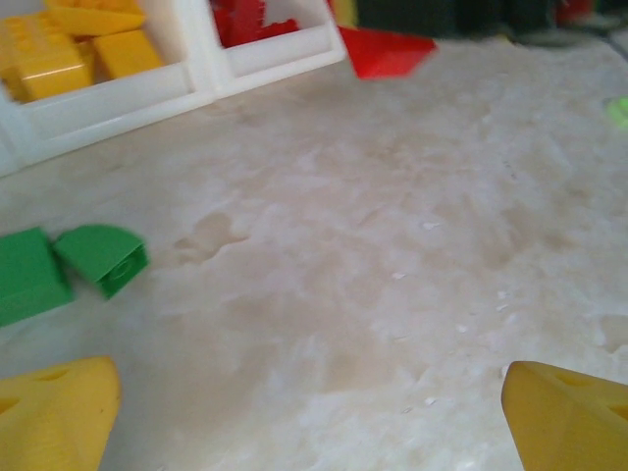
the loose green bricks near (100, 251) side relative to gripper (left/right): left
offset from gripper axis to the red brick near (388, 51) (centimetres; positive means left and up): [-2.9, +7.2]
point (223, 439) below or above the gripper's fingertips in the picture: below
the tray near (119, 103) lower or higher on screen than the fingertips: higher
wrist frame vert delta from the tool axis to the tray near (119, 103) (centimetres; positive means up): +4.5
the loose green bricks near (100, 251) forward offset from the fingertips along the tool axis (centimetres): 9.9
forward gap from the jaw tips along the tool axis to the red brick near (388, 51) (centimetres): 9.1
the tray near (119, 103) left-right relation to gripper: left
